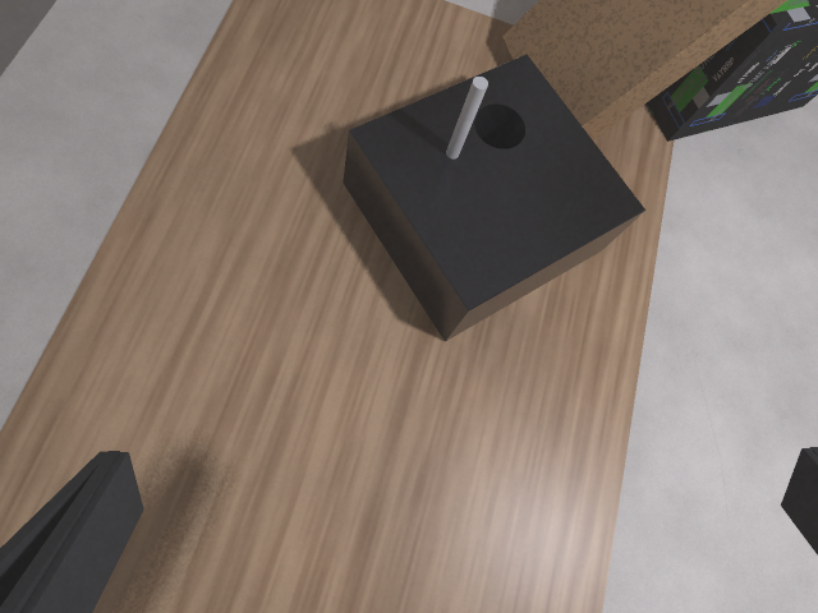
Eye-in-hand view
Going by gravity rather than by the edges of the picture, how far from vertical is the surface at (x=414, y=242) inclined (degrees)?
1
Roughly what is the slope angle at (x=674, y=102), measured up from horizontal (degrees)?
90
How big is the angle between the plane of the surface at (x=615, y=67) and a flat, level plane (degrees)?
57
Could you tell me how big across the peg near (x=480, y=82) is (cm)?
0.6
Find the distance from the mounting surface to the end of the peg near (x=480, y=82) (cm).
4.7
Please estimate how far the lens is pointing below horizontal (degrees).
69
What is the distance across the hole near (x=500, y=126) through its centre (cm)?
2.5
